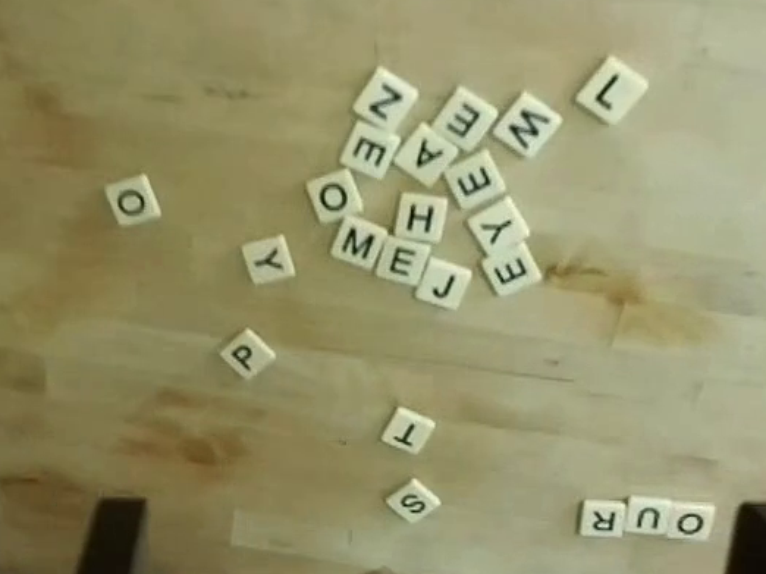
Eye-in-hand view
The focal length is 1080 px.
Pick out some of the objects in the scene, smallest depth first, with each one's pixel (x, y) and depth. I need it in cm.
1. white letter tile: [614, 90]; 39.4 cm
2. white letter tile: [385, 102]; 41.0 cm
3. white letter tile: [333, 195]; 43.3 cm
4. white letter tile: [445, 284]; 44.5 cm
5. white letter tile: [132, 201]; 45.0 cm
6. white letter tile: [267, 260]; 45.4 cm
7. white letter tile: [248, 354]; 47.8 cm

